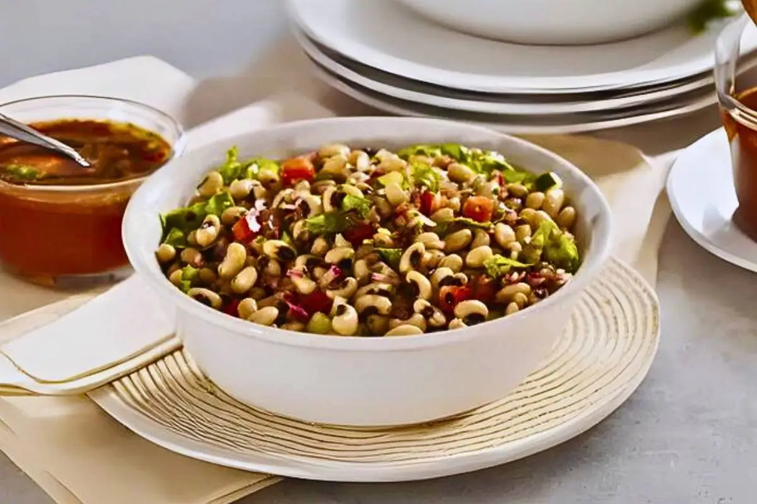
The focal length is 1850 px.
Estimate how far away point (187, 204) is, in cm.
84.5
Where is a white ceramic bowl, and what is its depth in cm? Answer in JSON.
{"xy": [358, 359], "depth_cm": 72.1}
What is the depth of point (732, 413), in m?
0.790
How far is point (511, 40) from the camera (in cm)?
103.4
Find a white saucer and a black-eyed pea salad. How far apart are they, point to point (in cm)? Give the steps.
White saucer: at (412, 450), depth: about 74.3 cm
Black-eyed pea salad: at (370, 240), depth: about 79.0 cm
Gap across the image: about 8.6 cm
Depth gap = 79.0 - 74.3 = 4.7 cm
Straight-line distance = sqrt(gap across the image^2 + depth gap^2) = sqrt(8.6^2 + 4.7^2) = 9.8 cm
